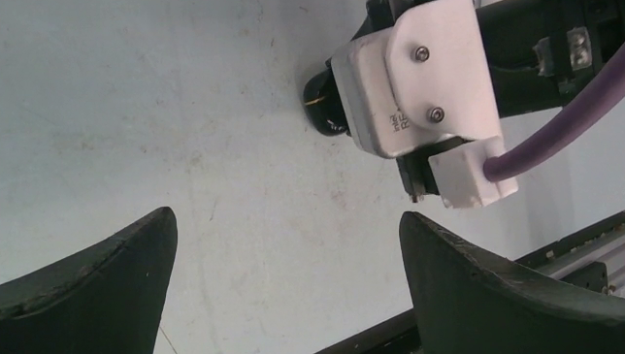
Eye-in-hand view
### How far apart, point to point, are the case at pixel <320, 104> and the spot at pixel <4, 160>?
About 182 mm.

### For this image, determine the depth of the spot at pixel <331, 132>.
Maybe 293 mm.

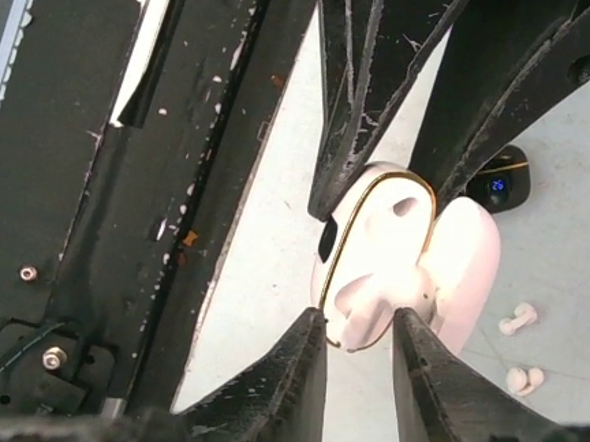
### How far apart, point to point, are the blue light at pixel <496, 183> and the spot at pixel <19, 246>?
About 299 mm.

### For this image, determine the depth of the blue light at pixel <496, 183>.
Maybe 372 mm.

